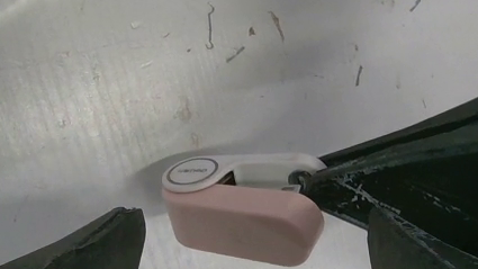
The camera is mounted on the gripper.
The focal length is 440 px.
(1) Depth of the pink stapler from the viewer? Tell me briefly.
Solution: Roughly 15.5 centimetres.
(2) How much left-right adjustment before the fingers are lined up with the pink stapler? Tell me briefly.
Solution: 0.7 centimetres to the left, more or less.
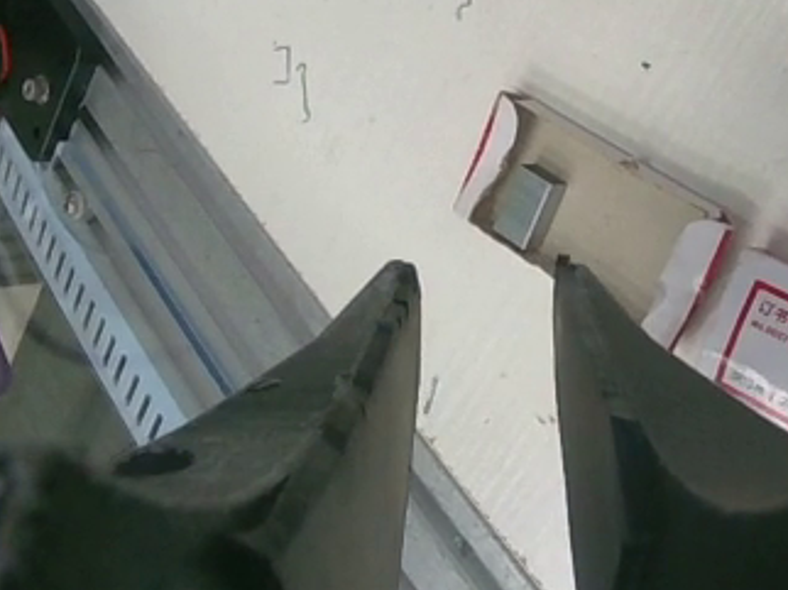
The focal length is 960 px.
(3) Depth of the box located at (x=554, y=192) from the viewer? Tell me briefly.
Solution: Roughly 25.7 centimetres.
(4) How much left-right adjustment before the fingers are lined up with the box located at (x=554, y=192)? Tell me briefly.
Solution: 1.7 centimetres to the right, more or less.
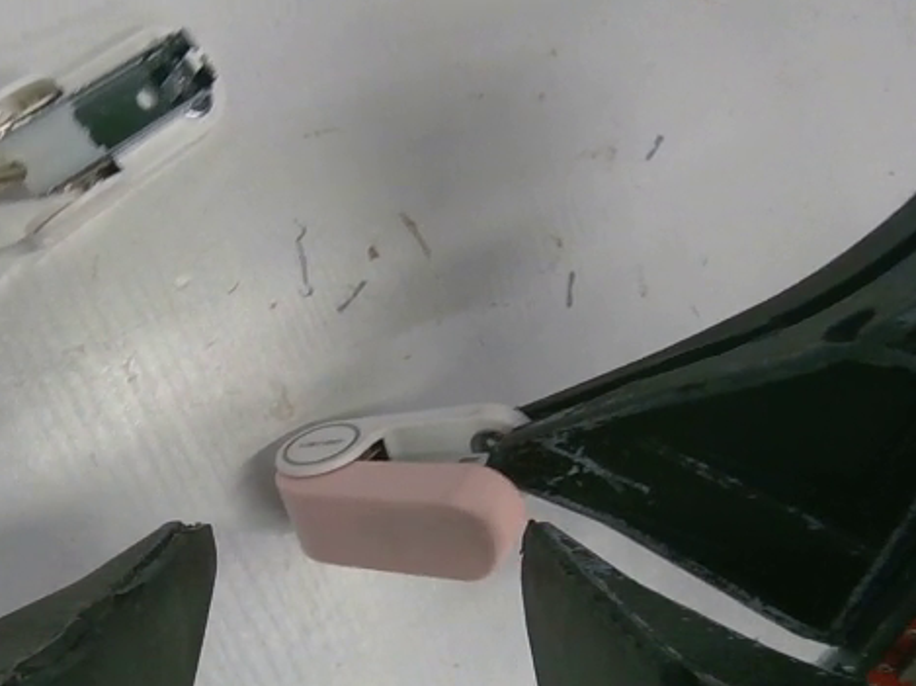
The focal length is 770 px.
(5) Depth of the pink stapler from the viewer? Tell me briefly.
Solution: Roughly 17.2 centimetres.
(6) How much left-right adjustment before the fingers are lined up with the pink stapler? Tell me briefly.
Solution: 0.5 centimetres to the right, more or less.
